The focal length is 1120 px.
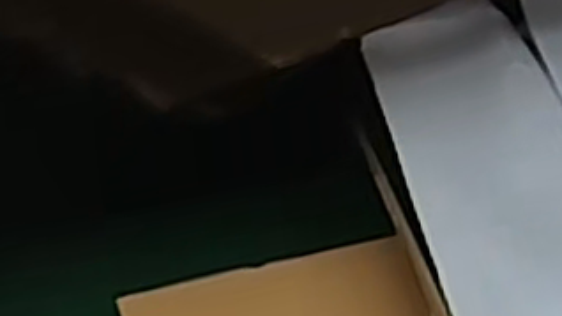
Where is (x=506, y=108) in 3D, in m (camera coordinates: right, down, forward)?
(0.107, -0.023, 0.538)

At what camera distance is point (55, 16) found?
2.245 feet

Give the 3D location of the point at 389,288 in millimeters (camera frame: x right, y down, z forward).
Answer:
(51, 62, 532)

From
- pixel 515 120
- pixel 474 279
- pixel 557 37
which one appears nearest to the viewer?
pixel 474 279

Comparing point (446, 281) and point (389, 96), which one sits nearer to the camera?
point (446, 281)

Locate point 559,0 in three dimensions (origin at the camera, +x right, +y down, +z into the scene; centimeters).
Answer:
(14.7, -8.3, 60.4)

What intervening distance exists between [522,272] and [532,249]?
0.041ft

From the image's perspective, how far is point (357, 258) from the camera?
54.2 cm

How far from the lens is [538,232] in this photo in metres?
0.49

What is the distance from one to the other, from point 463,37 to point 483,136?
0.247 ft

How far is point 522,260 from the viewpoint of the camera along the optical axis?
1.584ft

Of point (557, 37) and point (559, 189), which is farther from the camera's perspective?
point (557, 37)

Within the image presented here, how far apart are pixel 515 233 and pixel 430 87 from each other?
0.314 ft

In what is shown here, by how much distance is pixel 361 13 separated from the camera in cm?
59.8

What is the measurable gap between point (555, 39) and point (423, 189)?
0.437 feet

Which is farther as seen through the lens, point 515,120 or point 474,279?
point 515,120

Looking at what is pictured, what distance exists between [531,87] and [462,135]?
5.0 cm

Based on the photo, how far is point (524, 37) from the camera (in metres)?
0.60

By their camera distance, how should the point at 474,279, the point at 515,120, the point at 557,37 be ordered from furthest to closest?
the point at 557,37 → the point at 515,120 → the point at 474,279

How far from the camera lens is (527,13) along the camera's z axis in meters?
0.60

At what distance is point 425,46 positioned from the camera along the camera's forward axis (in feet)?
1.87

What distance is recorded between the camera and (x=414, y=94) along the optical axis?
54.9cm

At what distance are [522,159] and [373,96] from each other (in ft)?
0.28
